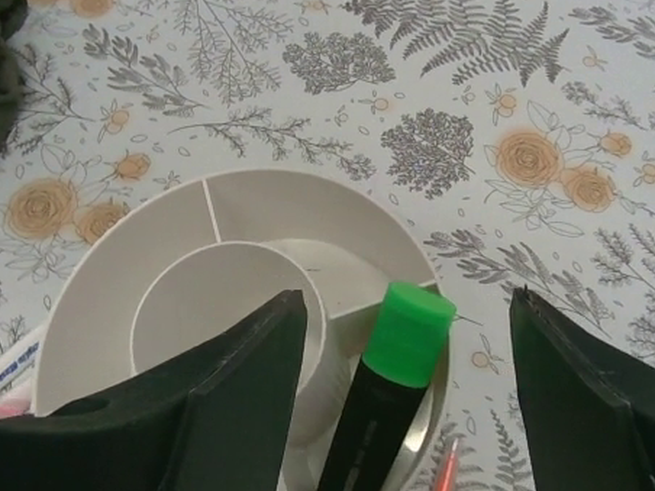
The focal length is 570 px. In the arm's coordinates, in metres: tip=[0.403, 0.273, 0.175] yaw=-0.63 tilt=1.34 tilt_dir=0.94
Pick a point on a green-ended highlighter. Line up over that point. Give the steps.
Green-ended highlighter: pixel (406, 343)
Spot straight below the gripper: (405, 355)
Offset right in the picture ≈ 0.001 m
Offset up in the picture ≈ 0.004 m
Picture right, in the arm's axes = (cos(yaw), sin(yaw)) = (cos(-0.63), sin(-0.63)) = (0.808, -0.589)
Picture up, in the arm's axes = (-sin(yaw), cos(yaw)) = (0.589, 0.808)
Move = offset right × picture right + offset up × picture up = 0.001 × (0.808, -0.589) + 0.004 × (0.589, 0.808) = (0.003, 0.003) m
New position = tip + move = (0.403, 0.273) + (0.003, 0.003) = (0.406, 0.276) m
Length of the move = √(0.003² + 0.003²) = 0.004 m
Lined up before moving (within 0.02 m)? 0.004 < 0.02, so yes
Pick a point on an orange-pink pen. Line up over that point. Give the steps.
Orange-pink pen: pixel (442, 488)
Spot straight below the gripper: (405, 355)
Offset right in the picture ≈ 0.018 m
Offset up in the picture ≈ -0.037 m
Picture right, in the arm's axes = (cos(yaw), sin(yaw)) = (cos(-0.63), sin(-0.63)) = (0.808, -0.589)
Picture up, in the arm's axes = (-sin(yaw), cos(yaw)) = (0.589, 0.808)
Move = offset right × picture right + offset up × picture up = 0.018 × (0.808, -0.589) + (-0.037) × (0.589, 0.808) = (-0.007, -0.040) m
New position = tip + move = (0.403, 0.273) + (-0.007, -0.040) = (0.396, 0.233) m
Length of the move = √((-0.007)² + (-0.040)²) = 0.041 m
Lined up before moving (within 0.02 m)? 0.041 ≥ 0.02, so no
